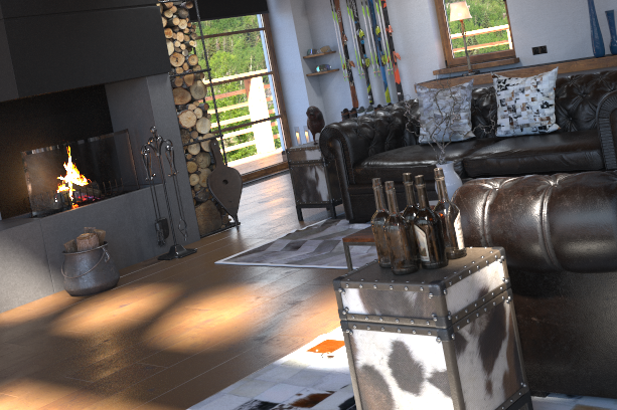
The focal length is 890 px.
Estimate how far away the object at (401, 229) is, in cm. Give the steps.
Edge pixels: (391, 181), (405, 274)
Physical span ≈ 29.1 cm
Span in pixels = √((405 − 391)² + (274 − 181)²) = 94 px
Depth = focal length × physical span ÷ span in pixels = 890 × 29.1 ÷ 94 = 275.5 cm
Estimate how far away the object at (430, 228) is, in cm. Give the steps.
Edge pixels: (420, 175), (434, 268)
Physical span ≈ 29.2 cm
Span in pixels = √((434 − 420)² + (268 − 175)²) = 94 px
Depth = focal length × physical span ÷ span in pixels = 890 × 29.2 ÷ 94 = 276.5 cm
